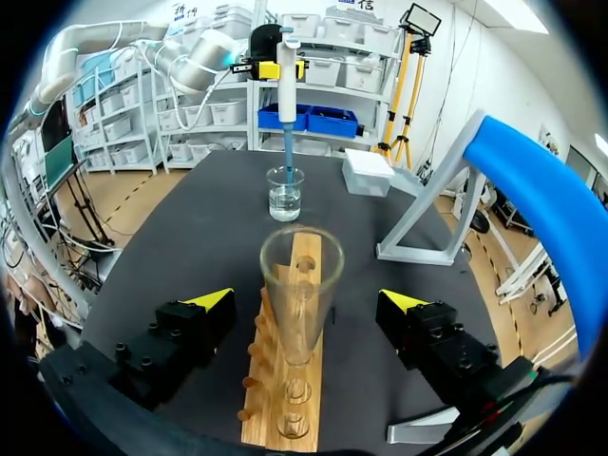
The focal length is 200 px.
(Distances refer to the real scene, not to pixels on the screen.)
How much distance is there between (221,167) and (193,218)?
22.3cm

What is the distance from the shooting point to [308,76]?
4.125ft

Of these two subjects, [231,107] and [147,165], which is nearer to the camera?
[231,107]

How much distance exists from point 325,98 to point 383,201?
1.904 m

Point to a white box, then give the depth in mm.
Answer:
[368,172], 423 mm

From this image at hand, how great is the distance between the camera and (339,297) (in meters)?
0.260

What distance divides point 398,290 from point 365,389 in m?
0.157

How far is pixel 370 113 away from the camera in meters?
1.902

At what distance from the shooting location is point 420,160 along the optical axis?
7.092 ft

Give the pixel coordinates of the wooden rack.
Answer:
(285, 408)

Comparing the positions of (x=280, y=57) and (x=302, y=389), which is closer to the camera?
(x=302, y=389)

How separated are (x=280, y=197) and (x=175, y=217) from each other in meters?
0.231

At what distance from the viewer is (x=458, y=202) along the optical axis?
172.6cm

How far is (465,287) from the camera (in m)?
0.270

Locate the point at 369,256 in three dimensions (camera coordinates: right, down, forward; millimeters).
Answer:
(102, 59, 319)

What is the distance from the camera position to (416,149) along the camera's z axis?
2.083 meters

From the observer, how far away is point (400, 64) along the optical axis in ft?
3.537

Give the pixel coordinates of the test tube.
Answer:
(300, 305)

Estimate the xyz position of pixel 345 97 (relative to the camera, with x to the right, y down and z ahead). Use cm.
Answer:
(40.0, -133.0, 182.6)

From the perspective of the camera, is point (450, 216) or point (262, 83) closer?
point (262, 83)
